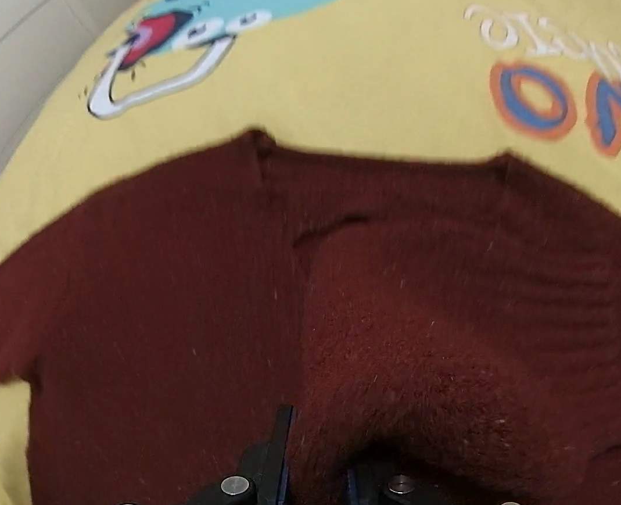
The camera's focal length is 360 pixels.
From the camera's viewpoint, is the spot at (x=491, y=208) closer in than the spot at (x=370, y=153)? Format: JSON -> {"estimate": true}
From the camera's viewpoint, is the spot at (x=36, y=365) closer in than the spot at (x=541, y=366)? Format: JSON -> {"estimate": false}
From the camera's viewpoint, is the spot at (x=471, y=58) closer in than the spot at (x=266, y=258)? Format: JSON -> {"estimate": false}
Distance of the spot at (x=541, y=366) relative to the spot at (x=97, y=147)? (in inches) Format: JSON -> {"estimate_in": 17.1}
